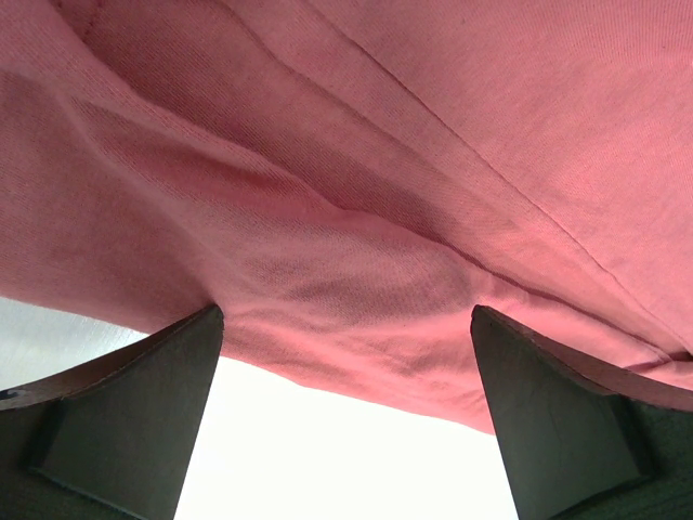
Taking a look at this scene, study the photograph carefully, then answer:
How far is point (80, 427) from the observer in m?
0.072

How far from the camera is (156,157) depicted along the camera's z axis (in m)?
0.111

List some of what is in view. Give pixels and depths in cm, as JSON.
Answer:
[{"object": "rose-red t-shirt", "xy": [379, 163], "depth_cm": 13.0}]

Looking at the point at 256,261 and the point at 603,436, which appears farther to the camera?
the point at 256,261

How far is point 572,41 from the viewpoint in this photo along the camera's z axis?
0.118 m

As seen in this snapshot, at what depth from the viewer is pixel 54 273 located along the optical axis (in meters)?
0.126

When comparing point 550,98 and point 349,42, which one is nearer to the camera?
point 349,42

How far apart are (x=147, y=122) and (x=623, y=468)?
121mm

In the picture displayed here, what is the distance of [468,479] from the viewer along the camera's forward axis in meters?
0.289

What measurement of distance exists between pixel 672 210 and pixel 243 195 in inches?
6.70

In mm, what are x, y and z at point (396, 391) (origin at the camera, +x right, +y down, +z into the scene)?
(21, 55, 189)

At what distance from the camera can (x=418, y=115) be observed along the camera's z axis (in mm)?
122

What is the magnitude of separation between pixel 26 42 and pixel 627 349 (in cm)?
26.7

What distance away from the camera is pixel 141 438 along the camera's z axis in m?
0.093

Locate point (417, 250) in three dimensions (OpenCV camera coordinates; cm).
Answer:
(2.3, -0.5, 14.3)

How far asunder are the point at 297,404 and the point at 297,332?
0.167ft

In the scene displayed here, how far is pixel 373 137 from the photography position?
12.4 centimetres

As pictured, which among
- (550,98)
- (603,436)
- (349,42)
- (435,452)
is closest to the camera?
(603,436)
